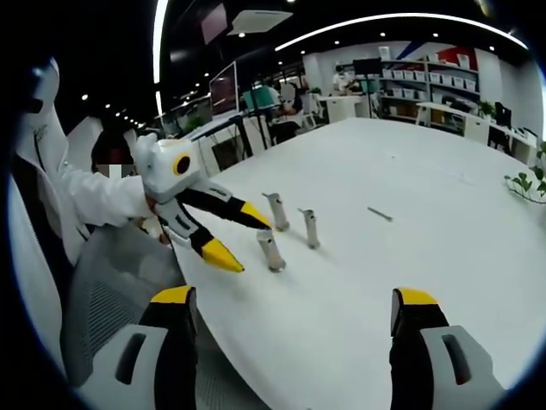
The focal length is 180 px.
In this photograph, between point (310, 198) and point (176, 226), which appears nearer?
point (176, 226)

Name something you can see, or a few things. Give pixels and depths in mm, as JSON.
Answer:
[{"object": "loose cotter pin", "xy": [379, 214], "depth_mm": 278}]

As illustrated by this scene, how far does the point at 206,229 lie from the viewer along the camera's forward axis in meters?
0.199

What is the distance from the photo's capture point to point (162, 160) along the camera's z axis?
0.574 ft

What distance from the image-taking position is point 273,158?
2.076 feet

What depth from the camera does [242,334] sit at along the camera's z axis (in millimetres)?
174

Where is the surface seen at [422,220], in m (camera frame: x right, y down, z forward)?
(0.250, 0.025, 0.231)

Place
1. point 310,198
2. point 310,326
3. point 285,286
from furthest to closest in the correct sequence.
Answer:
point 310,198, point 285,286, point 310,326

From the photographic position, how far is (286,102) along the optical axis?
2268 millimetres

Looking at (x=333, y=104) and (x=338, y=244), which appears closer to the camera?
(x=338, y=244)

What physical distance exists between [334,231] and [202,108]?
17.541ft

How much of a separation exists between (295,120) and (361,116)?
192.6 cm

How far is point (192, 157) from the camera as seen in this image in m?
0.200

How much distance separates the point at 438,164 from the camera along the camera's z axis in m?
0.353

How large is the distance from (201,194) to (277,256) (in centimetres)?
13.1

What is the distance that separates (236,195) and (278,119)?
7.528 ft

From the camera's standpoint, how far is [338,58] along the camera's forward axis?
160.50 inches

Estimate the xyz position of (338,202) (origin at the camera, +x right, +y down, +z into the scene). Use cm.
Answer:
(12.4, -0.5, 33.6)
